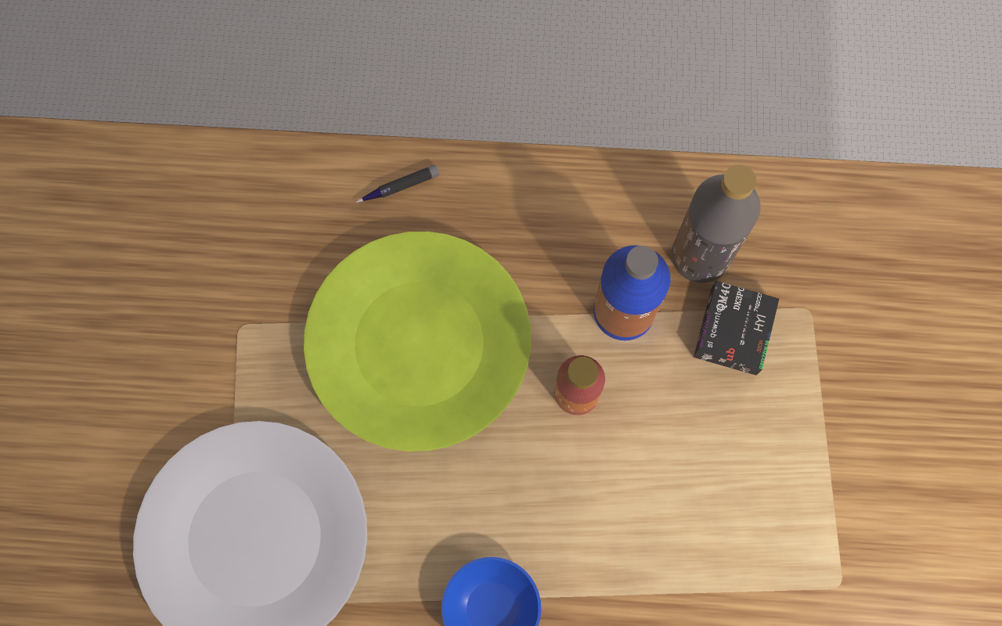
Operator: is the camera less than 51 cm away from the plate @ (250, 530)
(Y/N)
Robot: N
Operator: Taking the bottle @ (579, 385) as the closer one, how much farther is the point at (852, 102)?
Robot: by 115.1 cm
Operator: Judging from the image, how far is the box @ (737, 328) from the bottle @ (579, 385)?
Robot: Roughly 20.6 cm.
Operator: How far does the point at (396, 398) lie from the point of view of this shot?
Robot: That's 115.4 cm.
